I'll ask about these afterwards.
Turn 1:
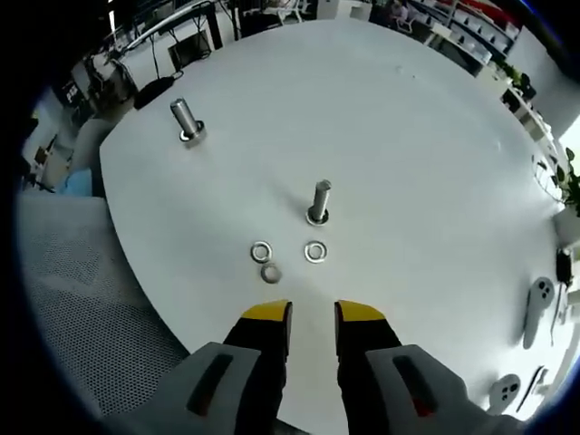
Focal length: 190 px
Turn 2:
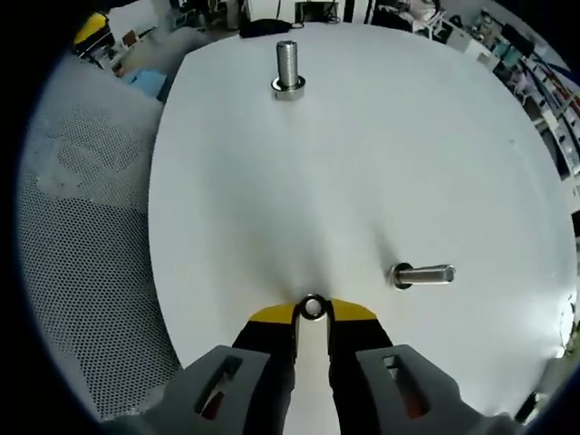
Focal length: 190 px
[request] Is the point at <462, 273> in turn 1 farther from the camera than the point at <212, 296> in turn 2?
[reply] yep
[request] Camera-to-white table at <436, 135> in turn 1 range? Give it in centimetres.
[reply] 22.0 centimetres
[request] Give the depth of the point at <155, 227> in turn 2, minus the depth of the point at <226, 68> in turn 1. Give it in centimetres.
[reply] -14.1 centimetres
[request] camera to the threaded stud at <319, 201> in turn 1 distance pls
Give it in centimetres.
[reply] 13.5 centimetres
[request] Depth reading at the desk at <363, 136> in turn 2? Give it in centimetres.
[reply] 16.1 centimetres
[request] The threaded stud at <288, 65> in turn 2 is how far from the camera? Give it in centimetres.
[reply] 13.8 centimetres
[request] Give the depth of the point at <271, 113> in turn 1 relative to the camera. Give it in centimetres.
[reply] 22.0 centimetres
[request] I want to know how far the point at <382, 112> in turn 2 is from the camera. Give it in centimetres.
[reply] 17.3 centimetres
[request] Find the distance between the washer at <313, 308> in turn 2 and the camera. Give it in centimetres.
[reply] 11.8 centimetres
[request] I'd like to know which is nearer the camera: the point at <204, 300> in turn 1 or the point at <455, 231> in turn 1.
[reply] the point at <204, 300> in turn 1
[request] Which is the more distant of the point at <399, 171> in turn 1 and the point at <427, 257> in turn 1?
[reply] the point at <399, 171> in turn 1
